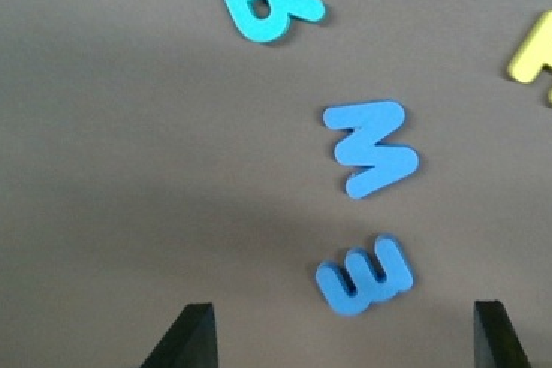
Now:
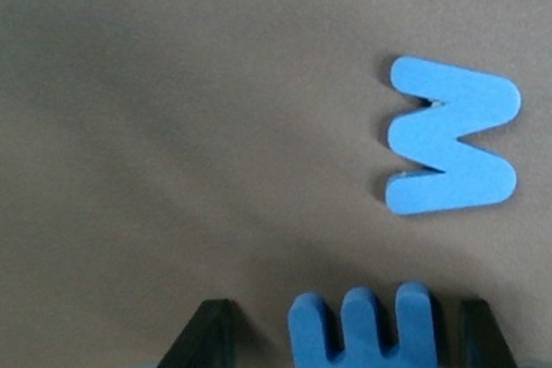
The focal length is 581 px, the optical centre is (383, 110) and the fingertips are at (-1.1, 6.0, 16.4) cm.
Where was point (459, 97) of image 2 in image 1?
[367, 120]
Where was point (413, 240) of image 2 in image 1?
[372, 209]
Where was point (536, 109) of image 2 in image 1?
[417, 110]
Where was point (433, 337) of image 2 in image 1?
[404, 262]
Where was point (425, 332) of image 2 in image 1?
[399, 261]
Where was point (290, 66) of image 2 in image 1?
[265, 134]
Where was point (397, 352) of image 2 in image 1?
[386, 278]
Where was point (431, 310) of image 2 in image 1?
[398, 247]
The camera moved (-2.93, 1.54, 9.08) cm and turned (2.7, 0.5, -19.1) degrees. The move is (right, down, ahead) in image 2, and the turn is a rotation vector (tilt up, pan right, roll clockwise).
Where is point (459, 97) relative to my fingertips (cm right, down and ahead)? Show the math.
Same point in image 1: (367, 120)
Lens distortion: small
Without the rotation = (367, 120) rotated by (-2.7, -0.5, 19.1) degrees = (355, 140)
Shift in x = 355 - 459 = -104 px
Pixels from centre = 355 - 383 = -28 px
Depth = (focal length · move right - pixels from centre · move ahead) / shift = (581 · (-2.93) - (-28) · 9.08) / (-104) = (-1702.33 - (-254.24)) / (-104) = -1448.09 / (-104) = 13.9 cm
Right of the camera = (x - centre x) · depth / focal length = (459 - 383) · 13.9 / 581 = 1.8 cm
Down from the camera = (y - centre y) · depth / focal length = (97 - 110) · 13.9 / 581 = -0.3 cm
Offset = (right, down, depth) - fingertips = (1.8, -0.3, 13.9) - (-1.1, 6.0, 16.4) = (2.9, -6.3, -2.5) cm
Between the fingers? no
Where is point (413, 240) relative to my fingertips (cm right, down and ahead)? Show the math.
Same point in image 1: (372, 209)
Lens distortion: small
Without the rotation = (372, 209) rotated by (-2.7, -0.5, 19.1) degrees = (330, 227)
Shift in x = 330 - 413 = -83 px
Pixels from centre = 330 - 383 = -53 px
Depth = (focal length · move right - pixels from centre · move ahead) / shift = (581 · (-2.93) - (-53) · 9.08) / (-83) = (-1702.33 - (-481.24)) / (-83) = -1221.09 / (-83) = 14.7 cm
Right of the camera = (x - centre x) · depth / focal length = (413 - 383) · 14.7 / 581 = 0.8 cm
Down from the camera = (y - centre y) · depth / focal length = (240 - 110) · 14.7 / 581 = 3.3 cm
Offset = (right, down, depth) - fingertips = (0.8, 3.3, 14.7) - (-1.1, 6.0, 16.4) = (1.9, -2.7, -1.7) cm
Between the fingers? no
